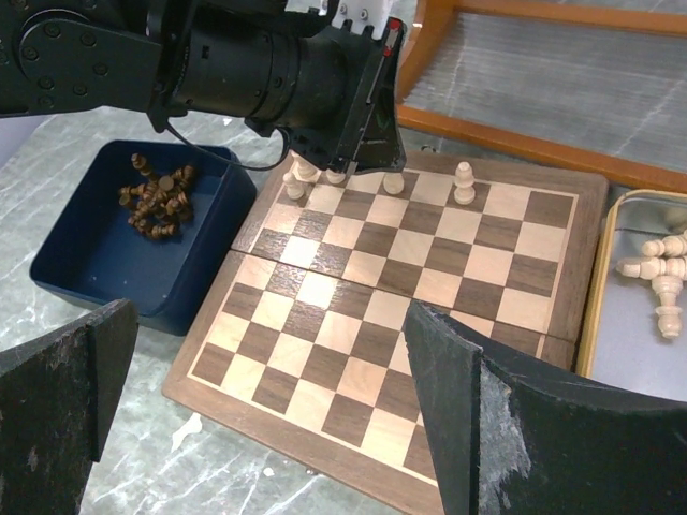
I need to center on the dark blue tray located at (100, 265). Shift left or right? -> Left.
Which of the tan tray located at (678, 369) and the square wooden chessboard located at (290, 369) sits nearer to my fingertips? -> The square wooden chessboard.
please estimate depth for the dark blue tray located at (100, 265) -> 52.6 cm.
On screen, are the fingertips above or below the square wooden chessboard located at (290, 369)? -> Above.
